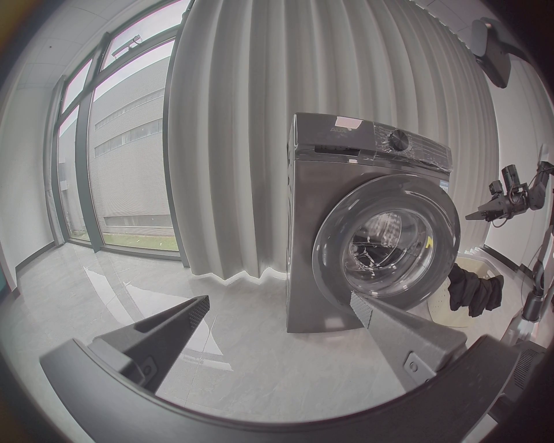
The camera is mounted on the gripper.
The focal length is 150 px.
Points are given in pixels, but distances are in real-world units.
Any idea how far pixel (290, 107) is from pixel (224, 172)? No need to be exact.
49 centimeters
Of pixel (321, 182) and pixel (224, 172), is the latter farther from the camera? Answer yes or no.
yes
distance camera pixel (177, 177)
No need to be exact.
74 centimeters
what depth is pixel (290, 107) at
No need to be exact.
65 centimeters
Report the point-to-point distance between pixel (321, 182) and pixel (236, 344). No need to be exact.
73 centimeters
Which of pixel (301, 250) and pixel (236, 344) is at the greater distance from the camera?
pixel (236, 344)
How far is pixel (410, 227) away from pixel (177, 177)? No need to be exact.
111 centimeters
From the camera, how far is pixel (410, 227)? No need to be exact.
40 centimeters
